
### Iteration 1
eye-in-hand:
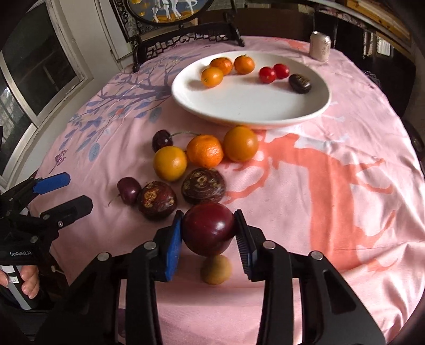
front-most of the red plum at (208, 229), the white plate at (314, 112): the red plum
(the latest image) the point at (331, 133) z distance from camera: 17.3 centimeters
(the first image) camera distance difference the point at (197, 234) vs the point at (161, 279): 3.5 centimeters

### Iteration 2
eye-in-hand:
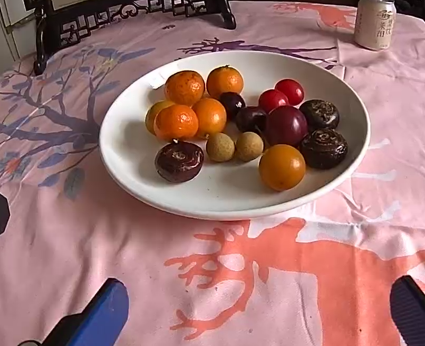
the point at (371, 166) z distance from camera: 27.3 centimeters
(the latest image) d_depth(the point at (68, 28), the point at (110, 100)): 16.2 centimeters
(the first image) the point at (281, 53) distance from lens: 34.5 centimeters
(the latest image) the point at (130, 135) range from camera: 32.5 centimeters
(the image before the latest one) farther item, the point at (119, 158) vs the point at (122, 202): the point at (119, 158)
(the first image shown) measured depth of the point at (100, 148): 23.7 centimeters
